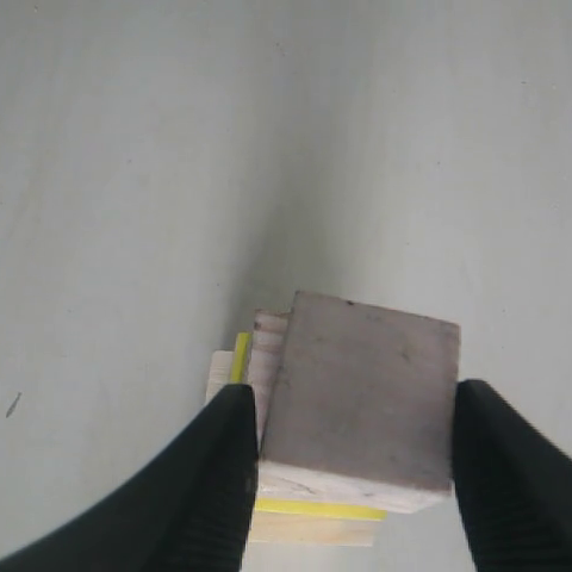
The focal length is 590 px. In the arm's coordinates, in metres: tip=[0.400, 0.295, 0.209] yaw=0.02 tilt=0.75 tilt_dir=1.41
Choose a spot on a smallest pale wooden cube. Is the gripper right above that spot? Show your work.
Smallest pale wooden cube: at (358, 428)
Spot straight below the gripper: (355, 427)
Gap right in the image ≈ -0.002 m
Gap up in the image ≈ -0.002 m
Image right, in the arm's axes = (cos(yaw), sin(yaw)) = (cos(0.02), sin(0.02)) = (1.000, 0.020)
Image up, in the arm's axes = (-sin(yaw), cos(yaw)) = (-0.020, 1.000)
Move = gap right × image right + gap up × image up = -0.002 × (1.000, 0.020) + (-0.002) × (-0.020, 1.000) = (-0.002, -0.002) m
Target = tip + move = (0.400, 0.295) + (-0.002, -0.002) = (0.398, 0.293) m
Distance to move = √((-0.002)² + (-0.002)²) = 0.003 m
Lined up (within 0.02 m)? 0.003 < 0.02, so yes
